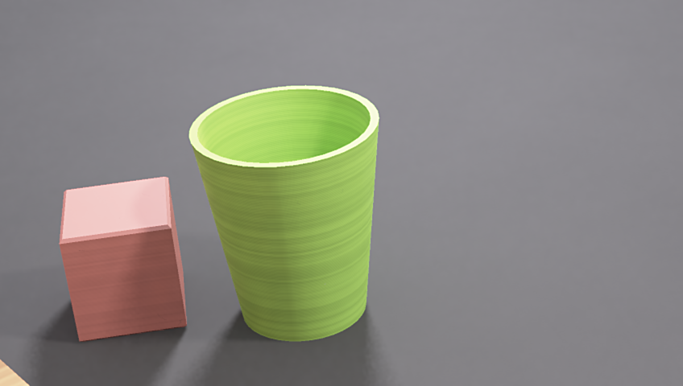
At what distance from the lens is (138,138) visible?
704 millimetres

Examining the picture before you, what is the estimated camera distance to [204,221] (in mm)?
617

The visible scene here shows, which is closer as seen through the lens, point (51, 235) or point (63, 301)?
point (63, 301)

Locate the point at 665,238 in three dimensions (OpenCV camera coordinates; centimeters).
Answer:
(13.7, 1.9, 57.0)

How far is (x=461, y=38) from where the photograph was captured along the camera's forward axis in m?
0.792

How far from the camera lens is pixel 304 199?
0.486m

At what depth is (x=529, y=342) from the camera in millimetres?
510

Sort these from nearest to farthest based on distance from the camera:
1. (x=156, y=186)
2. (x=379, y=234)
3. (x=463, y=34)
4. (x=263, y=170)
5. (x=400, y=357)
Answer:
1. (x=263, y=170)
2. (x=400, y=357)
3. (x=156, y=186)
4. (x=379, y=234)
5. (x=463, y=34)

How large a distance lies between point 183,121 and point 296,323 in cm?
22.9

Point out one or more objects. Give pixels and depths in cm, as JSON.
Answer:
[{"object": "cup", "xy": [292, 207], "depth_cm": 48.7}]

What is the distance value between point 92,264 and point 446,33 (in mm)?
346

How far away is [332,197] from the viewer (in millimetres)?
490

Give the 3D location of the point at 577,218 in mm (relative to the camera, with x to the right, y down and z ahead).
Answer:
(104, 11, 592)

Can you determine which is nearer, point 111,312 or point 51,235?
point 111,312

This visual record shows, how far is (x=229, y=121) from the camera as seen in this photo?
532 mm

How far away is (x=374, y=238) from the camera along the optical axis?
591 mm

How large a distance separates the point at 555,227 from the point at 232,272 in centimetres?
15.0

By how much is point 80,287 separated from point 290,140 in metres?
0.102
